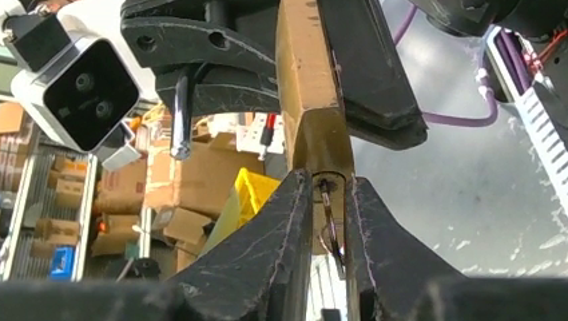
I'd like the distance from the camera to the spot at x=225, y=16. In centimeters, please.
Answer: The depth is 22.3 centimeters.
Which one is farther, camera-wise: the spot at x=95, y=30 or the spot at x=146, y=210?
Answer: Looks like the spot at x=146, y=210.
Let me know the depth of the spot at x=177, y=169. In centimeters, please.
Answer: The depth is 306.6 centimeters.
